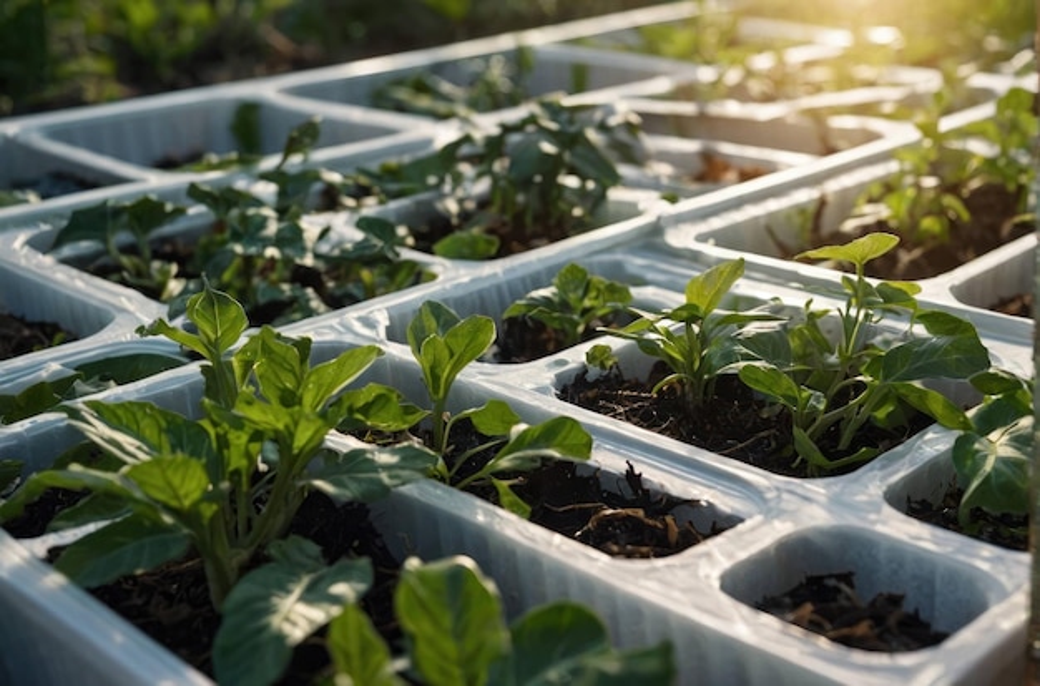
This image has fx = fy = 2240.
**Question:** Compared with the surface at (540, 220), is the background plant at (695, 334) farther from the camera? Answer in JSON.
**Answer:** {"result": false}

**Question:** How far does the camera sit from the green leaf at (142, 431)? [mm] Answer in JSON.
**Answer:** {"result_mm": 615}

**Question:** What's the camera's distance to the surface at (582, 205)? [mm] Answer in JSON.
**Answer:** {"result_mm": 928}

**Question:** What's the z-distance of the surface at (944, 241) from the camera? [mm] Answer in JSON.
**Answer:** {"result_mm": 901}

**Question:** what is distance of the surface at (283, 230) to the camera
[mm] Answer in JSON.
**Answer:** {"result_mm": 824}

**Question:** Roughly how far is the green leaf at (142, 431) from the background plant at (695, 334) in the actual scene? [mm] Answer in JSON.
**Answer:** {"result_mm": 185}

**Question:** What's the straight distance from the surface at (582, 205) over to the surface at (944, 241)? [mm] Answer in JSON.
**Answer:** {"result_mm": 148}

